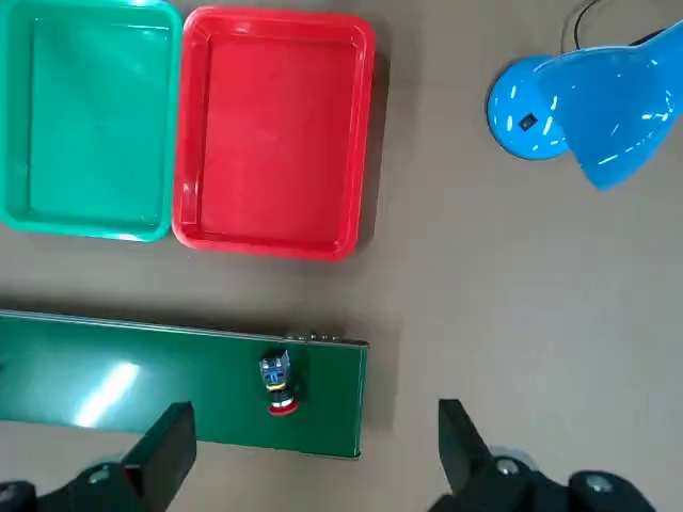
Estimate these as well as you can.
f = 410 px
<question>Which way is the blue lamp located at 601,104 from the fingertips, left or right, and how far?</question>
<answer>Maybe 7.3 in right.</answer>
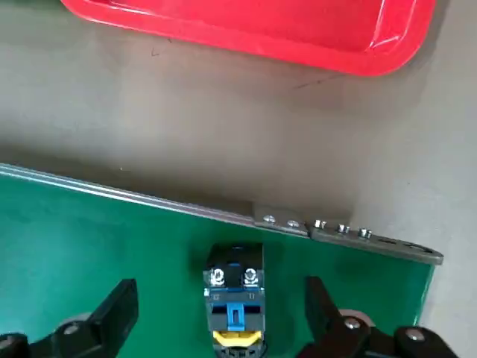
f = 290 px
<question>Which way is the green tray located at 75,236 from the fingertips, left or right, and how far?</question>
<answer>Maybe 3.7 in left.</answer>
